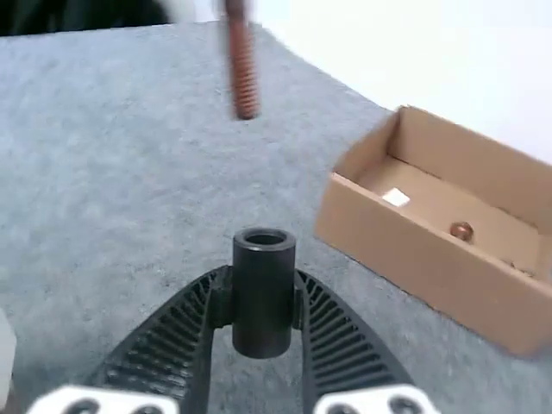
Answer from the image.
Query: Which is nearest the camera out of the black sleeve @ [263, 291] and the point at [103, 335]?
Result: black sleeve @ [263, 291]
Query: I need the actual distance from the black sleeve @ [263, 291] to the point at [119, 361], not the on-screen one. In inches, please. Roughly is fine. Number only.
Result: 2
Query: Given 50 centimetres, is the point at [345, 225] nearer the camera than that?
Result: yep
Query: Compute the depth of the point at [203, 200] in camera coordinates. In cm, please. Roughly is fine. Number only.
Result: 34
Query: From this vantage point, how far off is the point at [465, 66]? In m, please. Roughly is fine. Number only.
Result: 0.47
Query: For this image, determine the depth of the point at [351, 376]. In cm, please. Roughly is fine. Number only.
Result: 8
